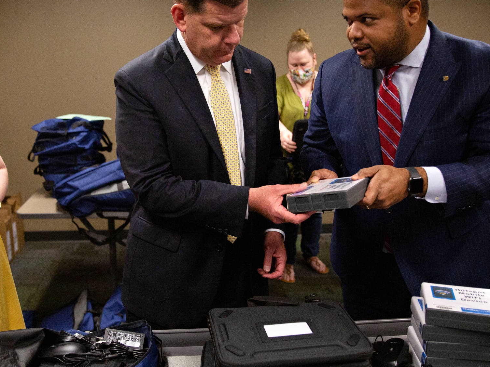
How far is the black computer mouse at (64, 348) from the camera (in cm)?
114.2
